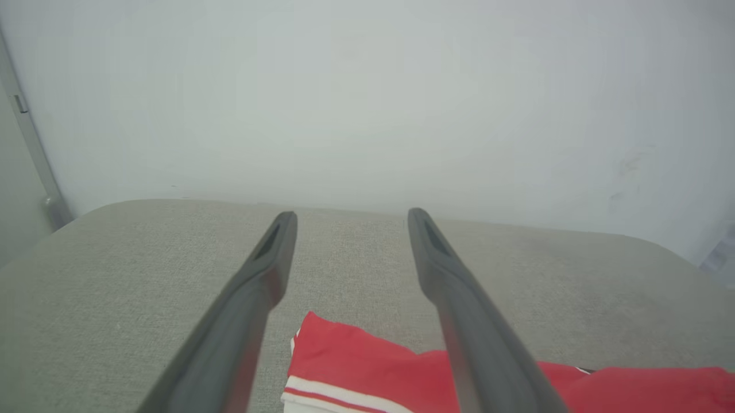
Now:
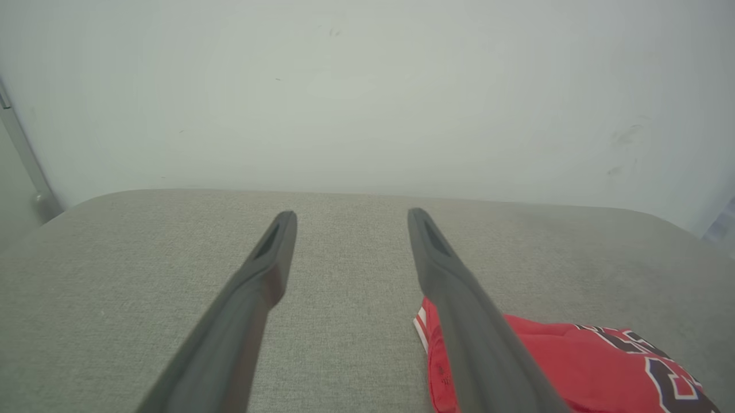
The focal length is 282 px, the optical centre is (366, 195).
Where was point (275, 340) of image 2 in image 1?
[287, 361]
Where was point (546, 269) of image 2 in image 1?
[549, 297]
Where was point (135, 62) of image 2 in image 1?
[153, 74]
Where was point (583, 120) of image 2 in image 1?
[586, 146]
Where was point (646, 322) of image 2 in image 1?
[646, 354]
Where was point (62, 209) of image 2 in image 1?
[72, 215]
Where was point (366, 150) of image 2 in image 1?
[374, 168]
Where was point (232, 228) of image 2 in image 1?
[243, 244]
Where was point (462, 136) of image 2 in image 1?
[468, 157]
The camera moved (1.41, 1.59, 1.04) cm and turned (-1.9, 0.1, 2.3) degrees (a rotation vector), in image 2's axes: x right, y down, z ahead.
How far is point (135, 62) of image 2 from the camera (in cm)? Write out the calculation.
Same point in image 1: (153, 74)
Lens distortion: too large to triangulate
Estimated depth ≈ 53.0 cm
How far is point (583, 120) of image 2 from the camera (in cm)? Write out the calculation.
Same point in image 1: (586, 146)
Lens distortion: small
With the camera's turn undone = (586, 146) rotated by (1.9, -0.1, -2.3) degrees = (584, 128)
Shift in y = 128 − 120 = 8 px, too small to triangulate
Estimated depth ≈ 65.1 cm
